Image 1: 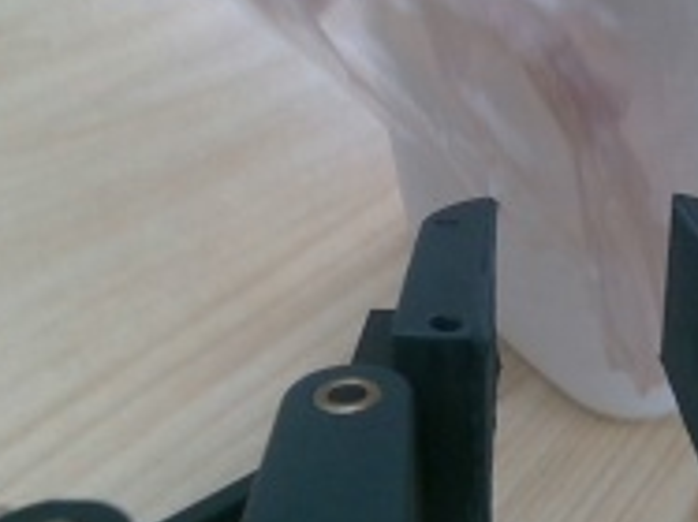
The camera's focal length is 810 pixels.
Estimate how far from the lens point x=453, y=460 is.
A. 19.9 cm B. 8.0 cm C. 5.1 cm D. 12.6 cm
B
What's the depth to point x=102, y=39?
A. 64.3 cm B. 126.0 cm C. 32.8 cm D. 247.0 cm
C
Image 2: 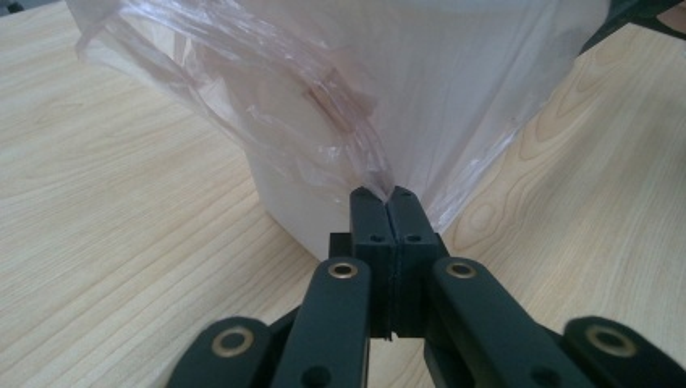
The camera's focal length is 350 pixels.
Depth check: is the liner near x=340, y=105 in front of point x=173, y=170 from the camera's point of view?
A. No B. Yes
B
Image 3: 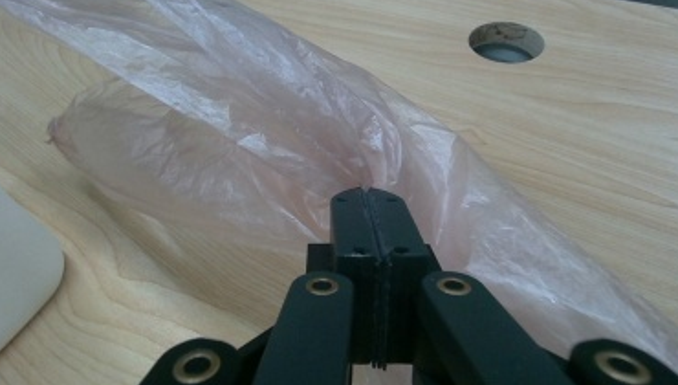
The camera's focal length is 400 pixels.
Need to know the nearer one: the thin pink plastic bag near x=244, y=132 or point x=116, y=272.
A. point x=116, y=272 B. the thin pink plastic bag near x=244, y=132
B
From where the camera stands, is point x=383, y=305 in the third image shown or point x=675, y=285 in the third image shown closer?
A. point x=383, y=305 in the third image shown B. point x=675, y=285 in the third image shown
A
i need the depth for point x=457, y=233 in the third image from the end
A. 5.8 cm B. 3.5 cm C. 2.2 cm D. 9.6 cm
D
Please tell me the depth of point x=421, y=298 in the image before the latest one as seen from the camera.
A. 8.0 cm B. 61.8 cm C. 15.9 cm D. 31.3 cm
A
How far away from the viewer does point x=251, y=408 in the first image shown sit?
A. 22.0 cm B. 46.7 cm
A
